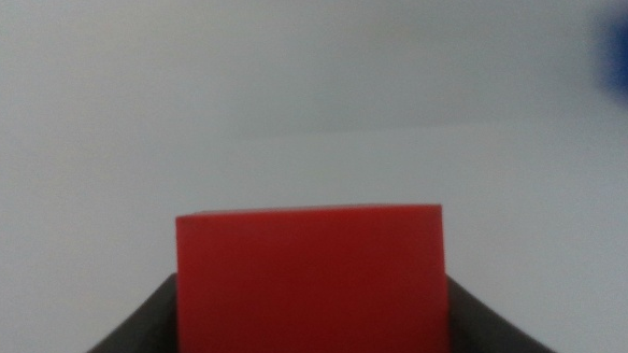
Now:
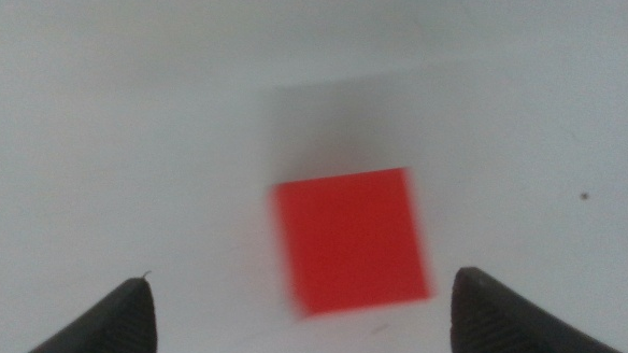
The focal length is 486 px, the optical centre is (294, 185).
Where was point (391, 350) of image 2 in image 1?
out of view
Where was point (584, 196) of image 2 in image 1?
out of view
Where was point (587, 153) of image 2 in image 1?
out of view
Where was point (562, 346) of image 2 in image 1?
on the gripper
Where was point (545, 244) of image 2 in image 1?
out of view
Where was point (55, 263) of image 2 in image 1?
out of view
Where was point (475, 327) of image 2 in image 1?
on the gripper
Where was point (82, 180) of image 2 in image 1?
out of view
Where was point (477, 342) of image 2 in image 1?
on the gripper
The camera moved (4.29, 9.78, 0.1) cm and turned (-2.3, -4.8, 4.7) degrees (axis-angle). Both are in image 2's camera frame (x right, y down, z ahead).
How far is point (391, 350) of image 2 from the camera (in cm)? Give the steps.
Same point in image 1: out of view, so can't triangulate
Depth by eye ≈ 22.7 cm
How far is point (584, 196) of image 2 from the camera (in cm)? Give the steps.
Same point in image 1: out of view, so can't triangulate
Depth by eye ≈ 23.8 cm
